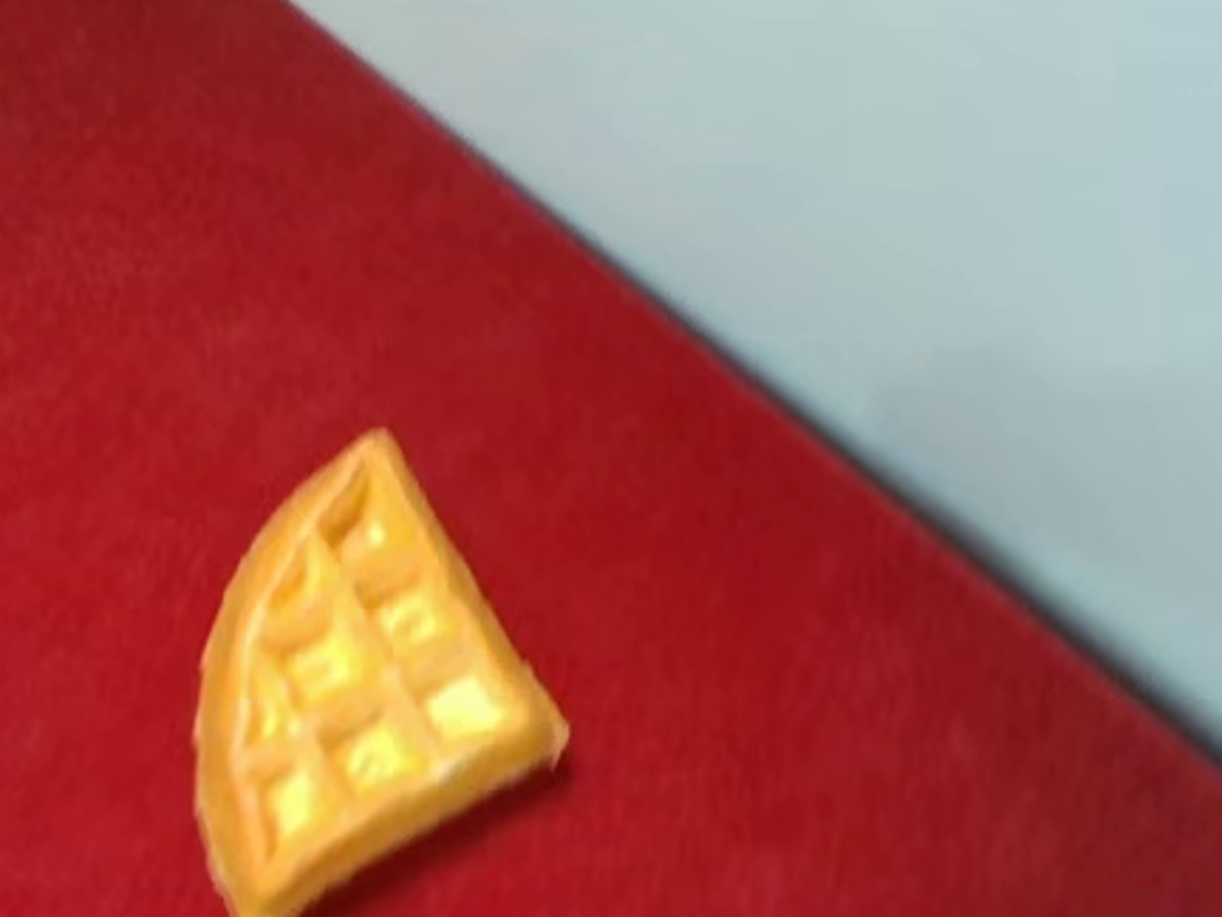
### I need the width of the slice. Tell me briefly.
For the slice, the width is 7.0cm.

